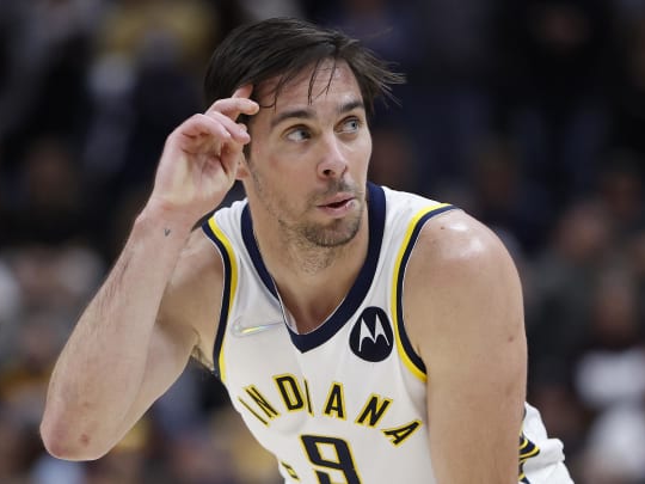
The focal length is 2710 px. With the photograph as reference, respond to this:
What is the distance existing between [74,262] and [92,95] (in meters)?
2.65

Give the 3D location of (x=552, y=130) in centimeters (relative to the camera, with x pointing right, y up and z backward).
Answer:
(213, 103, -2501)

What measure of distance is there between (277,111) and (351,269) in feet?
2.66

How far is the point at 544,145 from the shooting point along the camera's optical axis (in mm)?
25154

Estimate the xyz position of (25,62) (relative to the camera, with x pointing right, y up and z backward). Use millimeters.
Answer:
(-2870, 1733, -26176)

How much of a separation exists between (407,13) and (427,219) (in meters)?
15.4

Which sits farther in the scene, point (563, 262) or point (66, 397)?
point (563, 262)

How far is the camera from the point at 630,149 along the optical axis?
24.2 meters

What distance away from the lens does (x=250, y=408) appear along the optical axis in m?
11.0

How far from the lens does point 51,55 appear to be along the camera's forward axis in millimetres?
25785

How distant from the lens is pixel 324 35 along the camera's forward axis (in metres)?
10.3

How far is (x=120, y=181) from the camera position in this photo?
25.2m

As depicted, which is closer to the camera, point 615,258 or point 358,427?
point 358,427

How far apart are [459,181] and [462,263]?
1504 centimetres

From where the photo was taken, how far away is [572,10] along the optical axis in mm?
24513

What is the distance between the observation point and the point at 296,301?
10.8m

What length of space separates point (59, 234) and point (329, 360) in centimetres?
1414

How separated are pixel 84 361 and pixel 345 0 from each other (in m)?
16.1

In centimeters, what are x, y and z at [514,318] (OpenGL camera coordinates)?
(69, -27, -973)

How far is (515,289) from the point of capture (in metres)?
9.81
